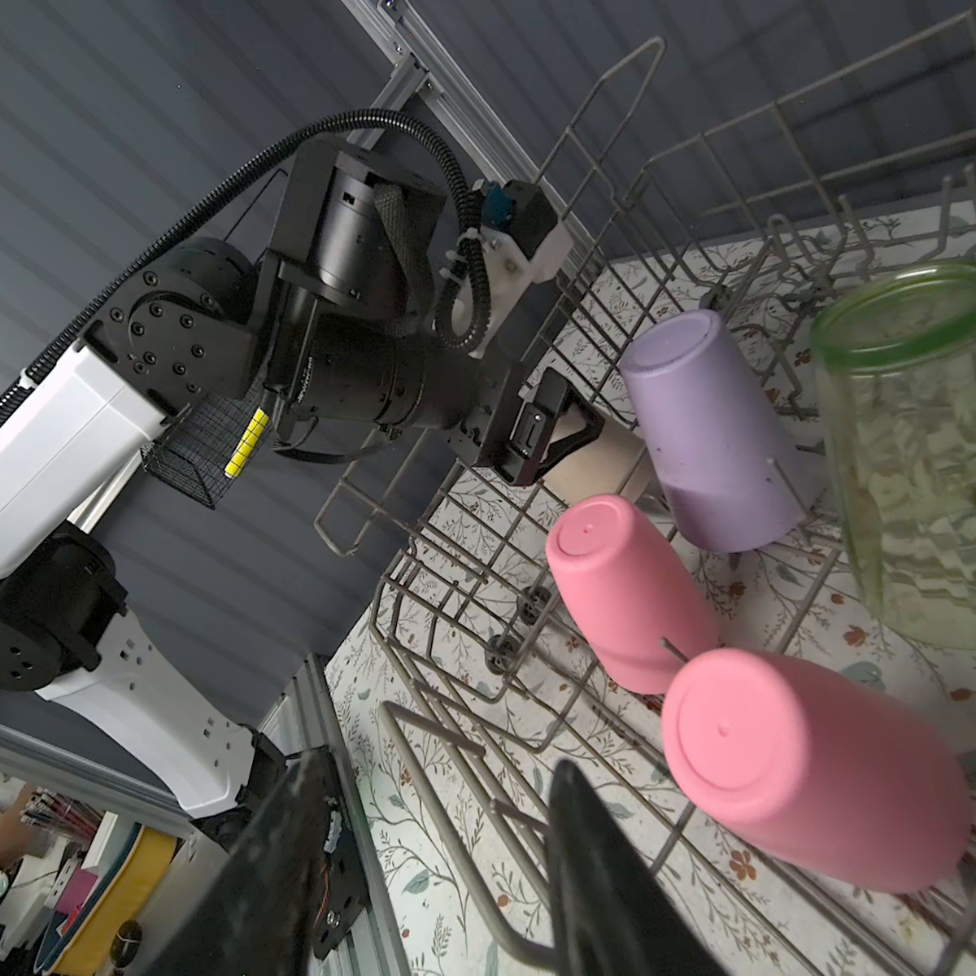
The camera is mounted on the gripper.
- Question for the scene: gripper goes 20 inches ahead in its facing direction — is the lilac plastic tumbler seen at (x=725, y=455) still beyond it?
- Nope.
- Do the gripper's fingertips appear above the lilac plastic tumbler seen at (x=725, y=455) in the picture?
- Nope.
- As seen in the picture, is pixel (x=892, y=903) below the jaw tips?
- Yep.
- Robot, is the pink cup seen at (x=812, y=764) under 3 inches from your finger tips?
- Nope.
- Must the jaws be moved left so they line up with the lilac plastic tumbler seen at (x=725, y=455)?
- Nope.
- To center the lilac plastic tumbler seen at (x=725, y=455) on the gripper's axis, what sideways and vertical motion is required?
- 6.4 inches to the right, then 1.6 inches down.
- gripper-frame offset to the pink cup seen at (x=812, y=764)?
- 4.8 inches to the right, then 2.8 inches down, then 2.4 inches forward.
